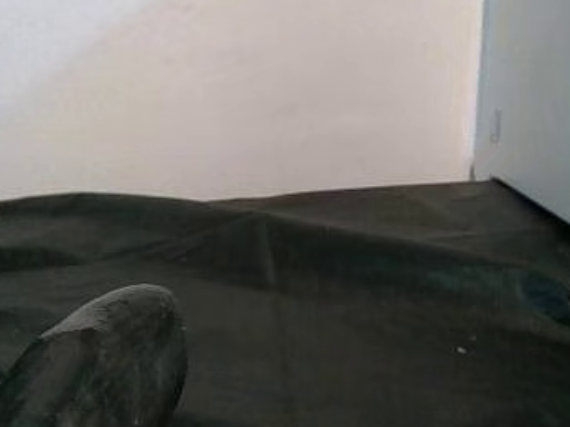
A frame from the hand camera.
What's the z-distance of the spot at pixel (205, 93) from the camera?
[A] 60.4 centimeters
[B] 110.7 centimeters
[A] 60.4 centimeters
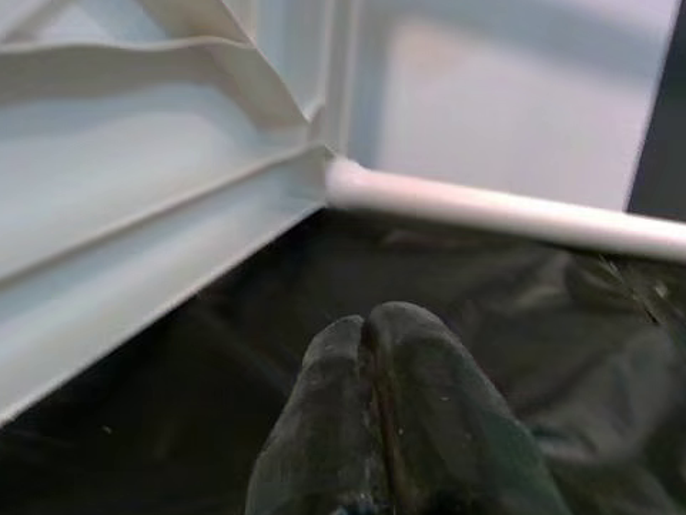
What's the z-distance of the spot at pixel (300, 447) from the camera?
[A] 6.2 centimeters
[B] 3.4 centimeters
[A] 6.2 centimeters
